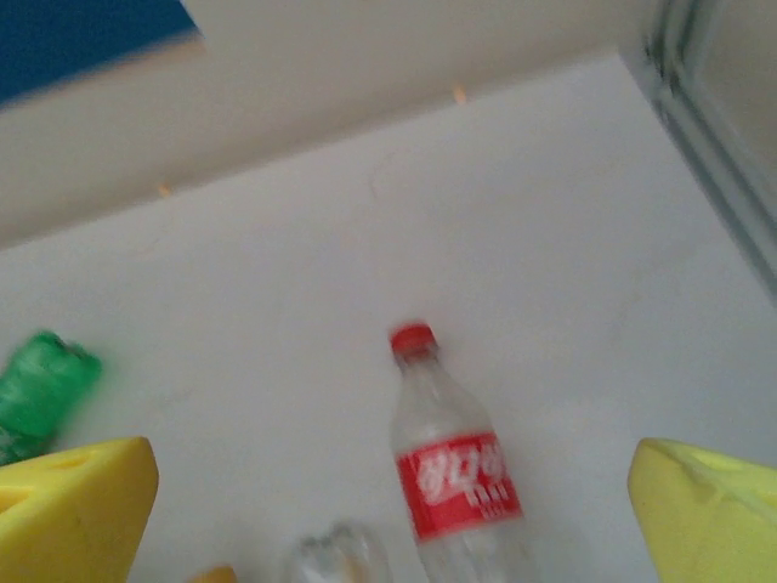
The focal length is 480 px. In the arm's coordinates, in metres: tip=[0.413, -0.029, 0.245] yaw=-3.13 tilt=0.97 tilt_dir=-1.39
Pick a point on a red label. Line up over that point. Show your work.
Red label: pixel (457, 485)
Going straight down, the gripper lands at: (475, 510)
Error right in the picture ≈ -0.008 m
Error up in the picture ≈ 0.012 m
Picture right, in the arm's axes = (cos(yaw), sin(yaw)) = (cos(-3.13), sin(-3.13)) = (-1.000, -0.012)
Picture up, in the arm's axes = (-sin(yaw), cos(yaw)) = (0.012, -1.000)
Move = error right × picture right + error up × picture up = -0.008 × (-1.000, -0.012) + 0.012 × (0.012, -1.000) = (0.008, -0.012) m
New position = tip + move = (0.413, -0.029) + (0.008, -0.012) = (0.421, -0.041) m
Distance to move = √(0.008² + (-0.012)²) = 0.014 m
Lined up to begin with (within 0.02 m)? 0.014 < 0.02, so yes
